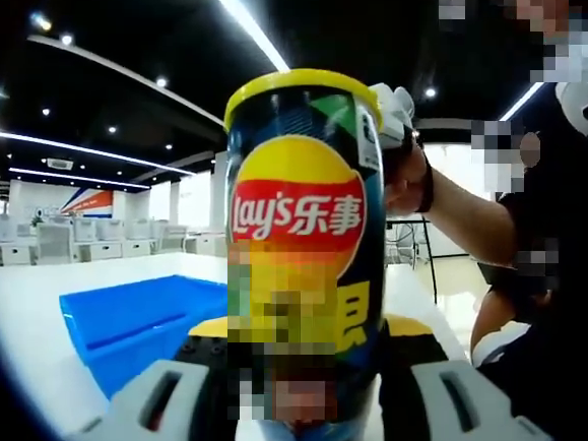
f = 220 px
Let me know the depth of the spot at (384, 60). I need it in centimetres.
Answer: 197 centimetres, roughly.
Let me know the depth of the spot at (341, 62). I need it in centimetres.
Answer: 212 centimetres, roughly.
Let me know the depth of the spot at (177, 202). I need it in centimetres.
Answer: 552 centimetres, roughly.
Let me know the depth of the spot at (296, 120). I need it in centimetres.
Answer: 7 centimetres, roughly.
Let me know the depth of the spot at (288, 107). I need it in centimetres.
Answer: 7 centimetres, roughly.
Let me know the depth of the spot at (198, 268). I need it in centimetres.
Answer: 74 centimetres, roughly.
